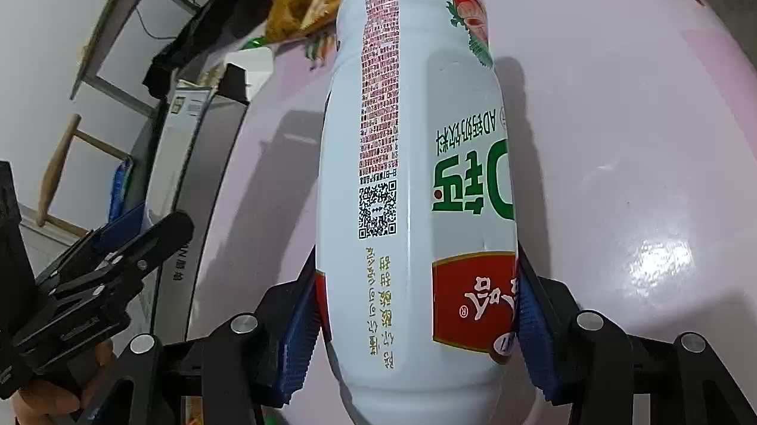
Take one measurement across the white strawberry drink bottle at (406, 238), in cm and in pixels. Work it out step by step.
Real span ≈ 5.3 cm
Edges: (316, 252), (516, 223)
Apparent span = √((516 − 316)² + (252 − 223)²) = 202 px
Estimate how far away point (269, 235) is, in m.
0.233
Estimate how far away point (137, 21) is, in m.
1.045
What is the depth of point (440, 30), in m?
0.101
